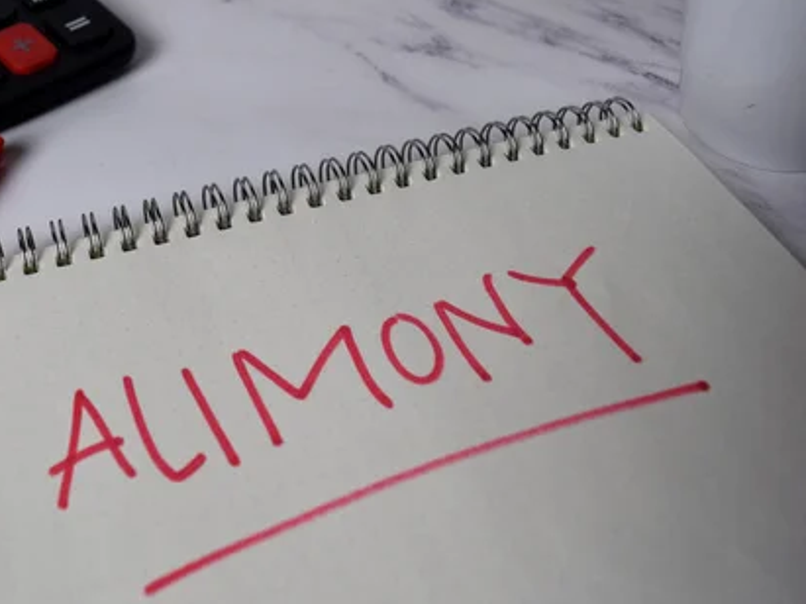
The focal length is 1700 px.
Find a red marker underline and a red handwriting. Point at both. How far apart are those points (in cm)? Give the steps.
Red marker underline: pixel (412, 475), depth ≈ 38.5 cm
Red handwriting: pixel (314, 371), depth ≈ 40.4 cm
Gap in the image plane ≈ 3.0 cm
Depth gap = 40.4 − 38.5 = 1.9 cm
Total distance = √(gap in the image plane² + depth gap²) = √(3.0² + 1.9²) = 3.6 cm
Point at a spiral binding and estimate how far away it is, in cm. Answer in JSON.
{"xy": [312, 185], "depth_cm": 44.8}
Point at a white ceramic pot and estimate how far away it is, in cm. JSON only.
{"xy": [744, 55], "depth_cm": 45.0}
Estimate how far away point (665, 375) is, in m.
0.402
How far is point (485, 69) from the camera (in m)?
0.513
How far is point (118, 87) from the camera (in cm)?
51.3
